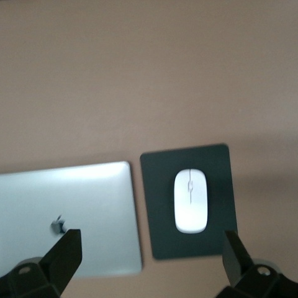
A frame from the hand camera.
- How far laterally do the gripper fingers have to travel to be aligned with the closed silver laptop near <53, 211>?
- 8.1 inches to the left
- How much reach is still needed along the approach axis to get level with the closed silver laptop near <53, 211>?
- 11.3 inches
